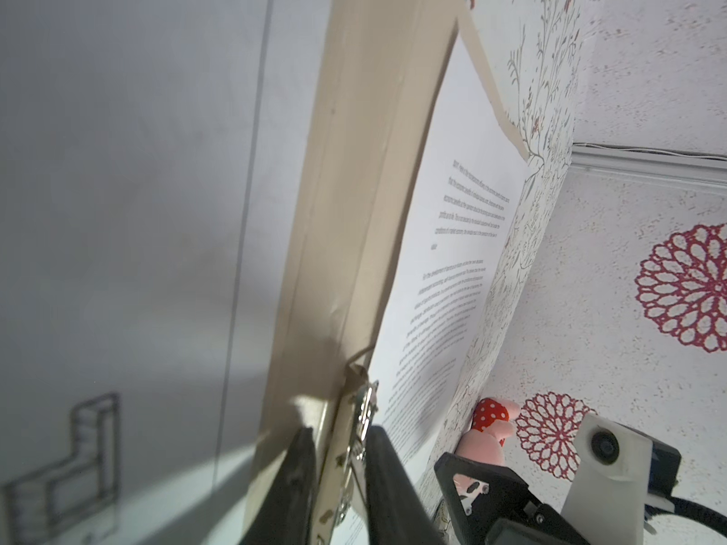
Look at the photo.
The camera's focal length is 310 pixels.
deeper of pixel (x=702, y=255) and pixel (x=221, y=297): pixel (x=702, y=255)
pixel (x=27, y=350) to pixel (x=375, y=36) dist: 0.077m
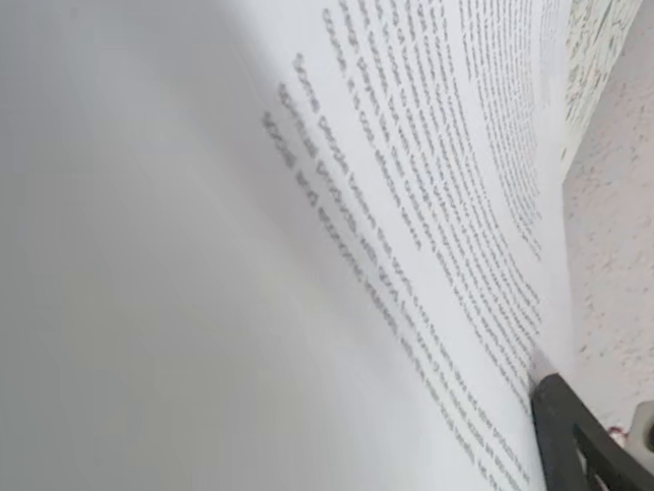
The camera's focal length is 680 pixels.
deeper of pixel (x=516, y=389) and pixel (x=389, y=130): pixel (x=516, y=389)
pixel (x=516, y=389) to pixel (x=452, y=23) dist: 0.106m
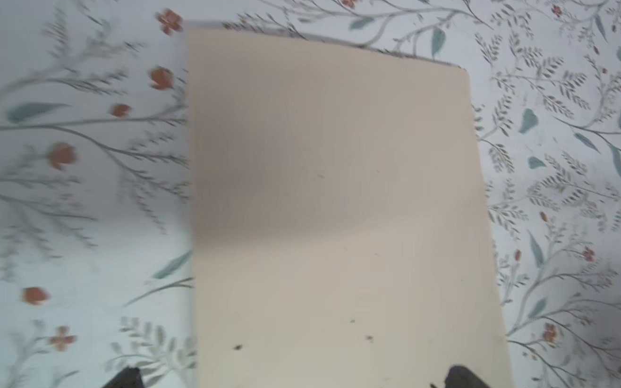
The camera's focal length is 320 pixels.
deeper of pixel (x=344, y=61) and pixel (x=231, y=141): pixel (x=344, y=61)
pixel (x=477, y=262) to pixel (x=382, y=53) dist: 0.182m
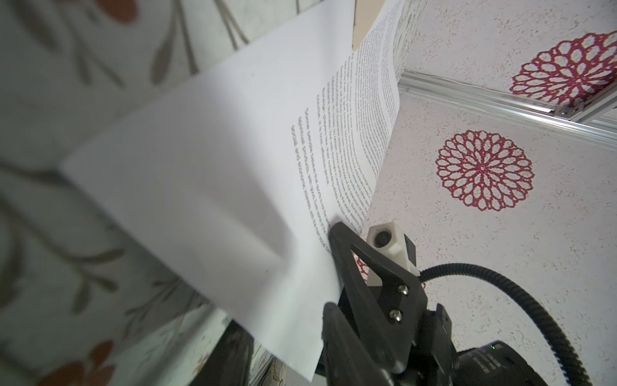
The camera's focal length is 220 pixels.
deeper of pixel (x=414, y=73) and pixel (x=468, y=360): pixel (x=414, y=73)
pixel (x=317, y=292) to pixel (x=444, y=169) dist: 0.584m
